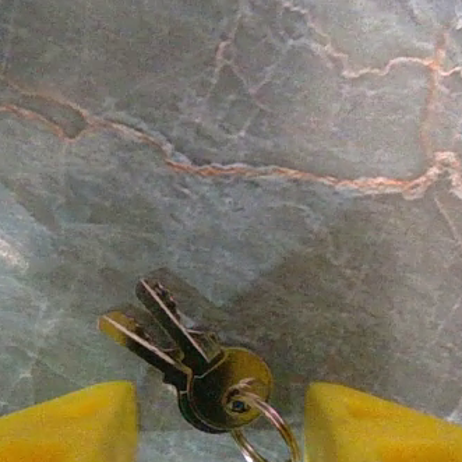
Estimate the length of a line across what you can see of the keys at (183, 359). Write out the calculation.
Physical size ≈ 4.0 cm
Edge pixels: (117, 310), (296, 443)
Apparent size = √((296 - 117)² + (443 - 310)²) = 223 px
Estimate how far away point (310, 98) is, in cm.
8.0
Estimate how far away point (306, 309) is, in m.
0.090
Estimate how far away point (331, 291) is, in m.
0.089
